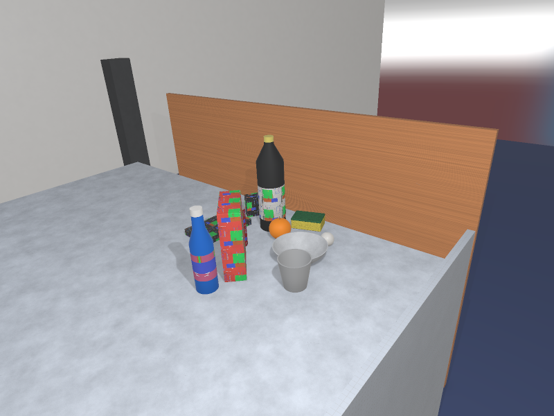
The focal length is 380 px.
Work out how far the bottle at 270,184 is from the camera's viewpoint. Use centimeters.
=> 119.0 centimeters
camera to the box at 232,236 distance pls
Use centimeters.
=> 96.4 centimeters
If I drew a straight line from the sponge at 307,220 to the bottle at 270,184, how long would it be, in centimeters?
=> 17.8 centimeters
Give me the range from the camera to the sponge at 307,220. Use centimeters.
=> 124.7 centimeters
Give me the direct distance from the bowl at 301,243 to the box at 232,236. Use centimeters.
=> 27.3 centimeters
